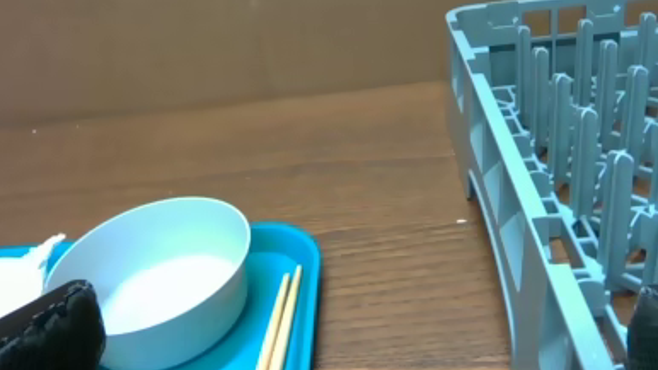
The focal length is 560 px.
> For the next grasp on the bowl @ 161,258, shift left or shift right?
left
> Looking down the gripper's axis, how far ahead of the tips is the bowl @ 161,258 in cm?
23 cm
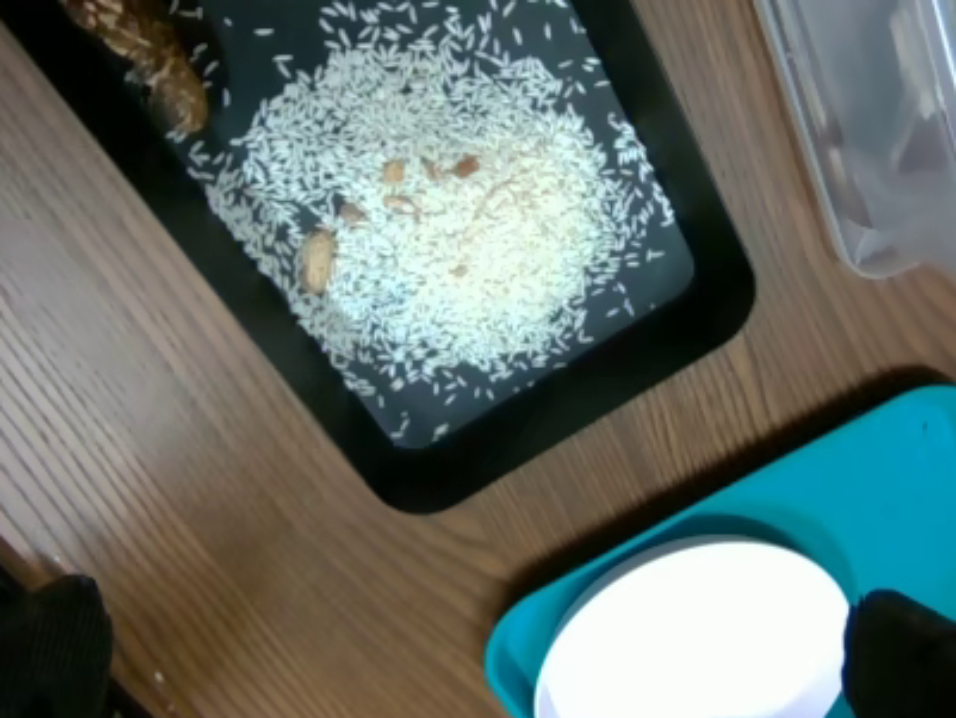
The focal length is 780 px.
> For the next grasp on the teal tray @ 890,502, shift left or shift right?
right
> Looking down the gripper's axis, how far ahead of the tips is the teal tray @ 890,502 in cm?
28 cm
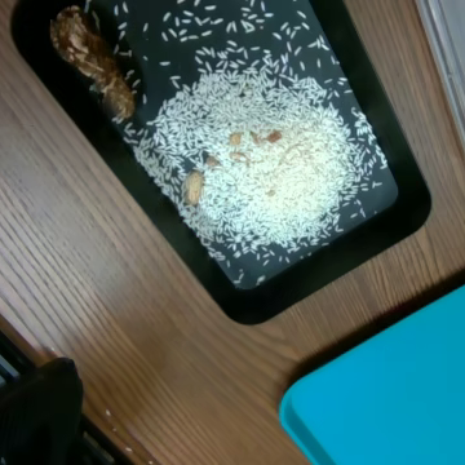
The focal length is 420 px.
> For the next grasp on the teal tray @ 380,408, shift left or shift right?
right
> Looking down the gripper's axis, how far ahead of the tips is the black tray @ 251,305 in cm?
23 cm
